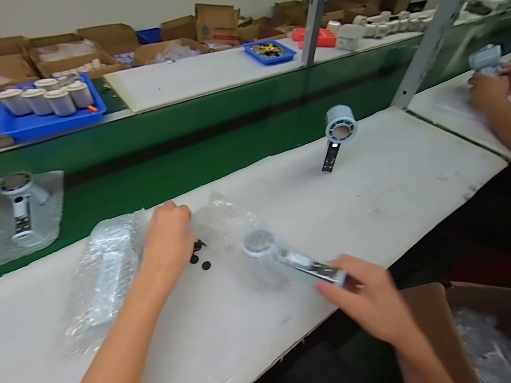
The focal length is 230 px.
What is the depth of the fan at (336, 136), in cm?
50.1
